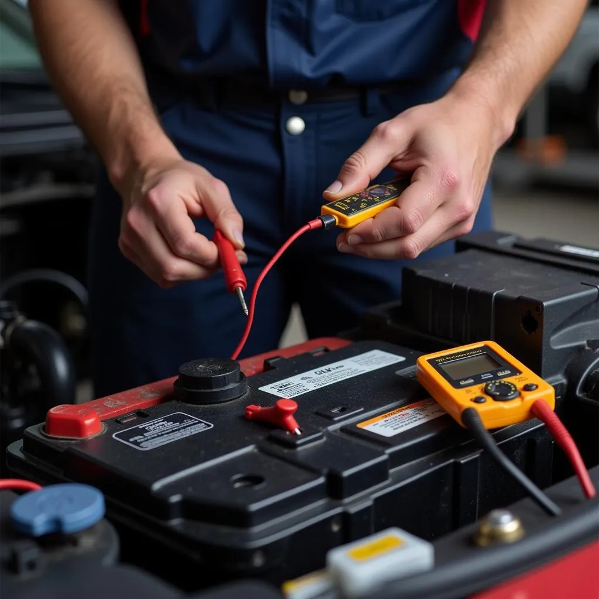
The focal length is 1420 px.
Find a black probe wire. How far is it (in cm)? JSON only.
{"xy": [505, 460], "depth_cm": 79.8}
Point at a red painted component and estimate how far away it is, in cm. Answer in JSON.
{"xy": [166, 385], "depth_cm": 96.1}
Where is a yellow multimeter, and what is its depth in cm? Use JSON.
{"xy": [483, 384], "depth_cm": 87.1}
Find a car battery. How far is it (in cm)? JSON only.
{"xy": [276, 460], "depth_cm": 81.4}
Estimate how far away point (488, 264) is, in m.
1.047
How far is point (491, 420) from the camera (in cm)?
84.8
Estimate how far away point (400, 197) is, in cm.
100.0
